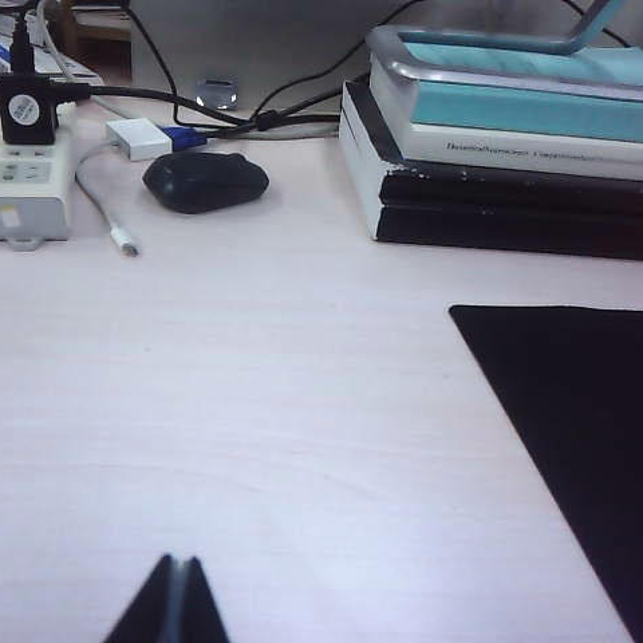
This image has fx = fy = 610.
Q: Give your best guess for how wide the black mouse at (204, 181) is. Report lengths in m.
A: 0.045 metres
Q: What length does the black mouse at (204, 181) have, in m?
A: 0.096 metres
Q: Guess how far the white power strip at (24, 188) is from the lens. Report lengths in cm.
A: 38.4 centimetres
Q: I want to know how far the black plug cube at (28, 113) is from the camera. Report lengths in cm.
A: 42.8 centimetres
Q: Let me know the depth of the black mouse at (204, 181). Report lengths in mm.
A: 440 millimetres
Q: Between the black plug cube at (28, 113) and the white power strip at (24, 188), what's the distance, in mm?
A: 77 millimetres
